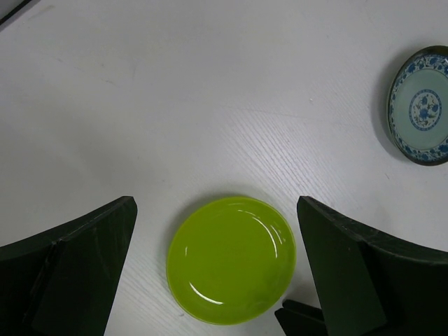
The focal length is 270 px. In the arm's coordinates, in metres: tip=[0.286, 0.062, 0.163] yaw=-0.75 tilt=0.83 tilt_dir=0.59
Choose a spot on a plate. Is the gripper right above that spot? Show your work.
Plate: at (231, 259)
Where the gripper would land: (186, 175)
Offset right in the picture ~ 0.050 m
Offset up in the picture ~ -0.099 m
Picture right, in the arm's axes = (cos(yaw), sin(yaw)) = (cos(-0.75), sin(-0.75)) = (0.732, -0.682)
Picture up, in the arm's axes = (-sin(yaw), cos(yaw)) = (0.682, 0.732)
Move = offset right * picture right + offset up * picture up = 0.050 * (0.732, -0.682) + (-0.099) * (0.682, 0.732) = (-0.031, -0.107) m
Target = tip + move = (0.286, 0.062) + (-0.031, -0.107) = (0.255, -0.045) m
Length of the move = sqrt((-0.031)**2 + (-0.107)**2) = 0.111 m
Lined up (within 0.02 m)? 0.111 >= 0.02, so no
